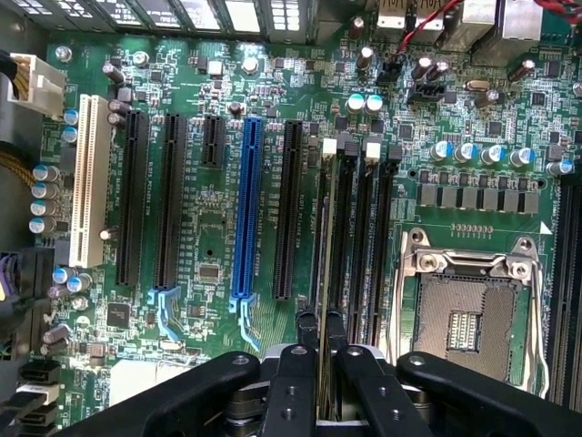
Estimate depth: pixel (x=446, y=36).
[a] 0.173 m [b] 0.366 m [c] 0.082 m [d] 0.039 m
a
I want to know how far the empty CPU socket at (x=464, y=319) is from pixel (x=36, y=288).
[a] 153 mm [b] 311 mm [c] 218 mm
c
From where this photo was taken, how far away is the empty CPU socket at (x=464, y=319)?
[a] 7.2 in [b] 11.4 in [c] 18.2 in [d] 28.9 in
a
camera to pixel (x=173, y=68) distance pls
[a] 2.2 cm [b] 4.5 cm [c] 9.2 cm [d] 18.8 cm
d
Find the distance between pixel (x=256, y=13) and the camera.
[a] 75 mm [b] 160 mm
b
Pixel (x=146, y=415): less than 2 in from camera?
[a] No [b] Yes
a
